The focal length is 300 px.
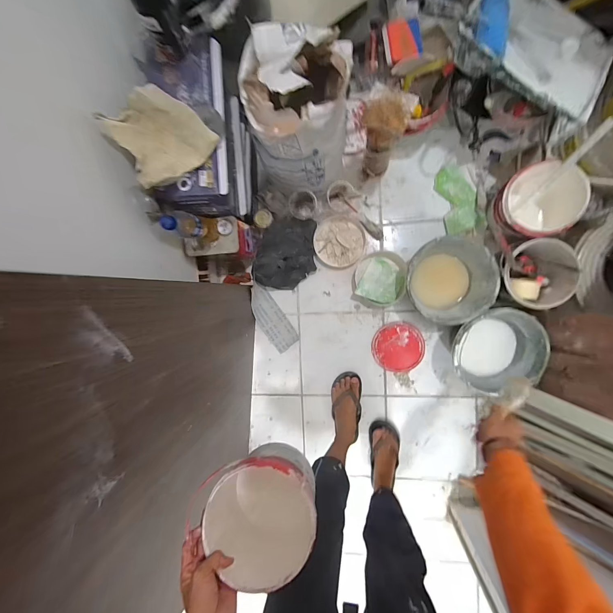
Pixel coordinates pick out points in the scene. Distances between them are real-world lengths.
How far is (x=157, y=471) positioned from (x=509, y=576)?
564mm

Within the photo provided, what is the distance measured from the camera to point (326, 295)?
42.69 inches

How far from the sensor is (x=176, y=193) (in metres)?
0.674

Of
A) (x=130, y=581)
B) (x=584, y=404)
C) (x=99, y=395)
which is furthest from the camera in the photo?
(x=584, y=404)

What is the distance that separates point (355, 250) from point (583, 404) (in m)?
0.765

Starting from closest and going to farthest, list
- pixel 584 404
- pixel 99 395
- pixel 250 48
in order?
1. pixel 99 395
2. pixel 250 48
3. pixel 584 404

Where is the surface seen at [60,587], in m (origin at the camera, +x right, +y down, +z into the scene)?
(-0.308, 0.351, 0.364)

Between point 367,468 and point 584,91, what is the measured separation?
4.122 ft

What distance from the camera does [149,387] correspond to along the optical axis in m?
0.519

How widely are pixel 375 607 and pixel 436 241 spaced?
82.3 cm

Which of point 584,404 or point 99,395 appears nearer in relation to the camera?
point 99,395

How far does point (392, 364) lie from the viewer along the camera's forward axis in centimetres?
106.7

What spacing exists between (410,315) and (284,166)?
64.3 cm

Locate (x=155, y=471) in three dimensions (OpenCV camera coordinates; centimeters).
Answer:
(-28.4, 31.2, 55.4)

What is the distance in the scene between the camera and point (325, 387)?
3.693 ft

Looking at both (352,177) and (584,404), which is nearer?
(584,404)

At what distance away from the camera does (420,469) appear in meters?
1.072

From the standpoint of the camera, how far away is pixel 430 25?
1003 mm

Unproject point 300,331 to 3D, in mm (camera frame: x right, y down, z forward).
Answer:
(-24, 95, 1104)

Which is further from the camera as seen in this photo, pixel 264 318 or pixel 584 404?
pixel 264 318

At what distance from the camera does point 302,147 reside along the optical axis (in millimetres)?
710

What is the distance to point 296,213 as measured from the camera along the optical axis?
3.271ft

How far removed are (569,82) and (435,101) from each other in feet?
0.975
